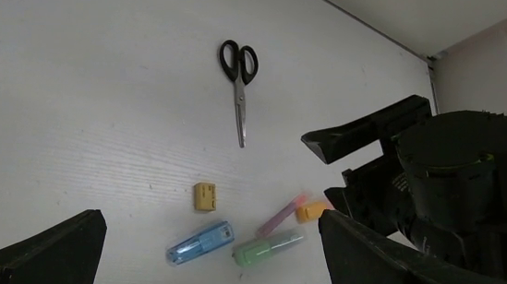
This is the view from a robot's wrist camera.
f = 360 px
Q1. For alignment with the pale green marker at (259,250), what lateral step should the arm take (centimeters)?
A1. right: 4.7 centimeters

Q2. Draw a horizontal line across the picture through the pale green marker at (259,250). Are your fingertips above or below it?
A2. above

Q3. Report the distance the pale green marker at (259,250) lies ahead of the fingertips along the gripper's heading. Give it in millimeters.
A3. 129 millimeters

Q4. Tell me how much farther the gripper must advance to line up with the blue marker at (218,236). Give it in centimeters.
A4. 13.0 centimeters

